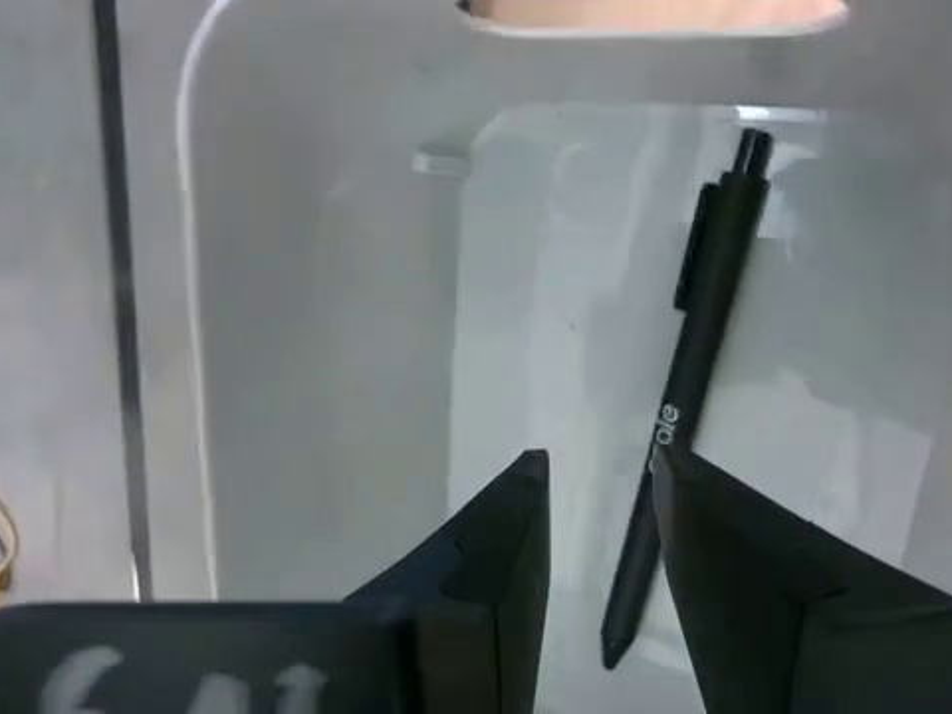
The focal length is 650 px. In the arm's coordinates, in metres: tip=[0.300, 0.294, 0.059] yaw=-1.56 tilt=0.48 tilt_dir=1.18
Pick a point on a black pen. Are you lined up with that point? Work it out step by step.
Black pen: pixel (728, 207)
Going straight down, the gripper lands at: (682, 405)
Error right in the image: about 0.010 m
Error up in the image: about 0.048 m
Image right, in the arm's axes = (cos(yaw), sin(yaw)) = (cos(-1.56), sin(-1.56)) = (0.011, -1.000)
Image up, in the arm's axes = (-sin(yaw), cos(yaw)) = (1.000, 0.011)
Move = error right * image right + error up * image up = 0.010 * (0.011, -1.000) + 0.048 * (1.000, 0.011) = (0.048, -0.009) m
New position = tip + move = (0.300, 0.294) + (0.048, -0.009) = (0.348, 0.285) m
Distance to move = sqrt(0.048^2 + (-0.009)^2) = 0.049 m
Lined up (within 0.02 m)? 0.049 >= 0.02, so no
